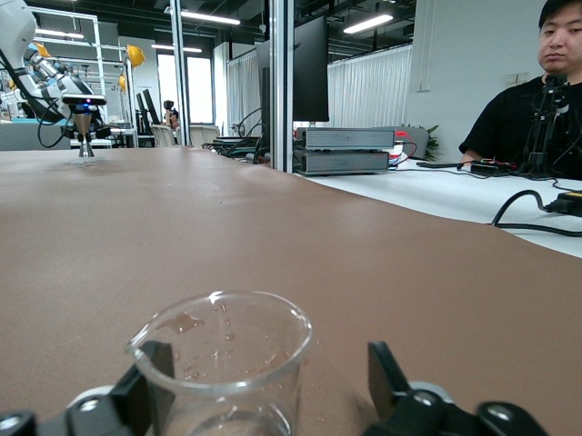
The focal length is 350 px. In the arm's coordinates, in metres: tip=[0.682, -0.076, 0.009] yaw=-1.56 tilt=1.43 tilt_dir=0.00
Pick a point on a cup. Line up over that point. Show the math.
Cup: pixel (223, 359)
Going straight down, the gripper lands at: (269, 369)
Error right in the image: about -0.021 m
Error up in the image: about -0.002 m
Image right, in the arm's axes = (cos(yaw), sin(yaw)) = (cos(-1.56), sin(-1.56)) = (0.011, -1.000)
Image up, in the arm's axes = (-sin(yaw), cos(yaw)) = (1.000, 0.011)
Move = error right * image right + error up * image up = -0.021 * (0.011, -1.000) + (-0.002) * (1.000, 0.011) = (-0.002, 0.021) m
Target = tip + move = (0.682, -0.076) + (-0.002, 0.021) = (0.680, -0.055) m
Distance to move = sqrt((-0.002)^2 + 0.021^2) = 0.021 m
Lined up to begin with (within 0.02 m)? 0.021 >= 0.02, so no
